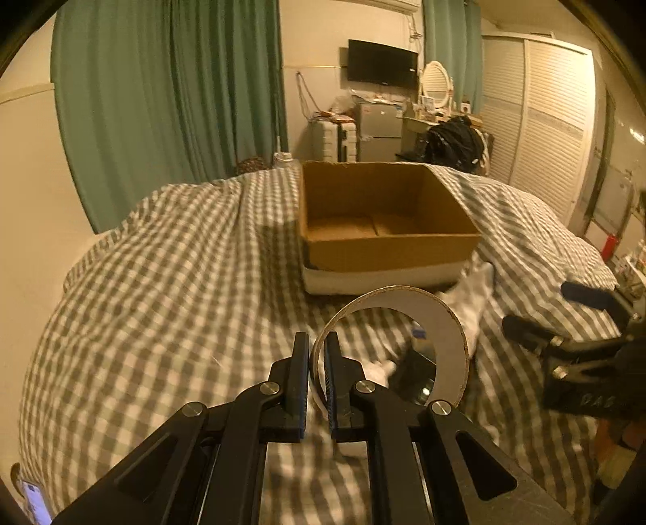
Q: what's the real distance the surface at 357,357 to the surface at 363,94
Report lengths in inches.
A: 92.8 inches
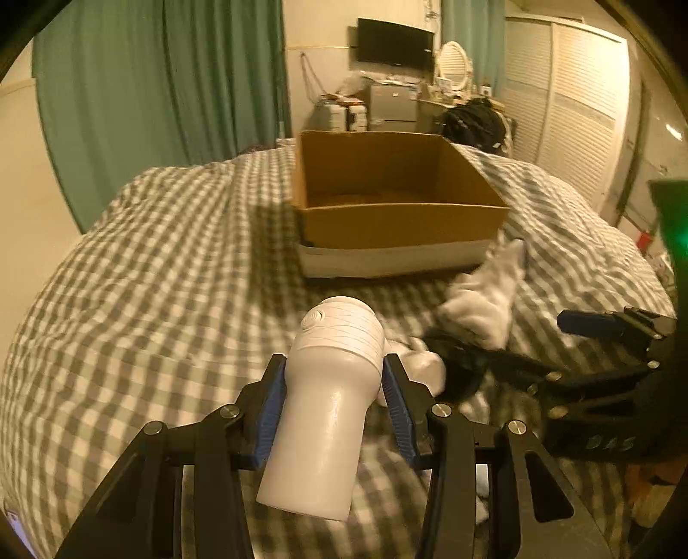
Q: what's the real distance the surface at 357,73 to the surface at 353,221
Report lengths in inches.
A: 87.9 inches
